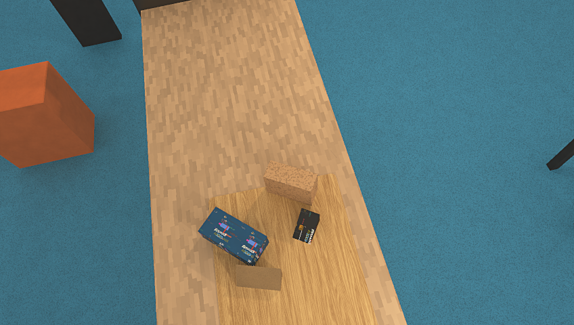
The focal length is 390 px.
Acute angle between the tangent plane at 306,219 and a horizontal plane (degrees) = 30°
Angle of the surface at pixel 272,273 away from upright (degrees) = 40°
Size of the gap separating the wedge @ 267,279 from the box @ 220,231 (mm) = 6 mm
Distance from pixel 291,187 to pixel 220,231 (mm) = 206 mm
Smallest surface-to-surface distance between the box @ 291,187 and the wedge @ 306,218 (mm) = 28 mm
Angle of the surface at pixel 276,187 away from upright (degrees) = 0°
